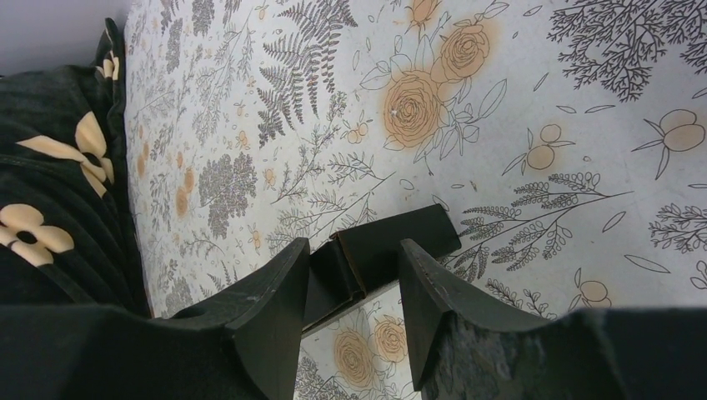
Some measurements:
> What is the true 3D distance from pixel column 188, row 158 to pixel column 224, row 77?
127 millimetres.
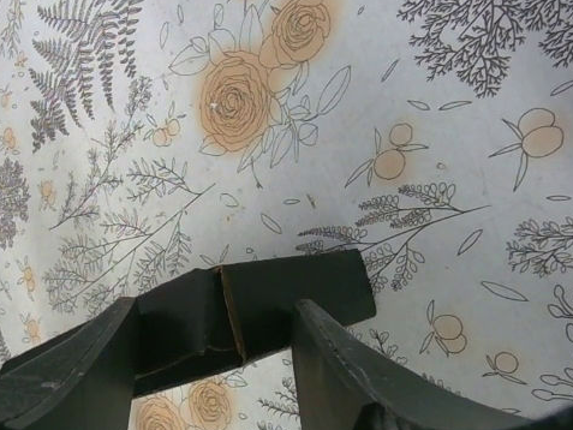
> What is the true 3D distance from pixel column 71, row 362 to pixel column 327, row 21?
163 millimetres.
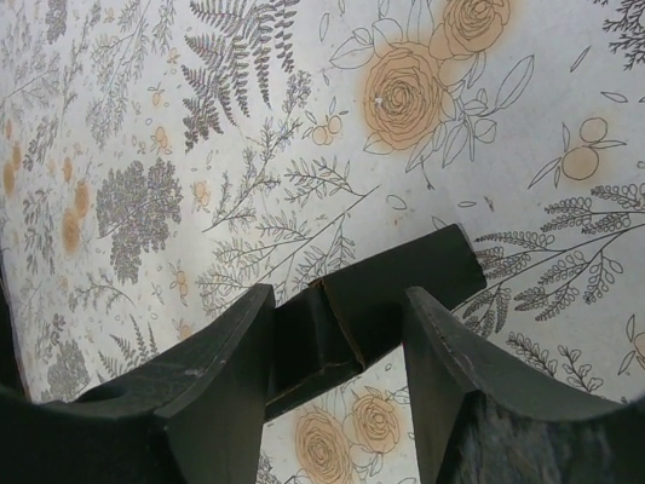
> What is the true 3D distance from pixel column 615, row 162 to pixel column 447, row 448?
116 millimetres.
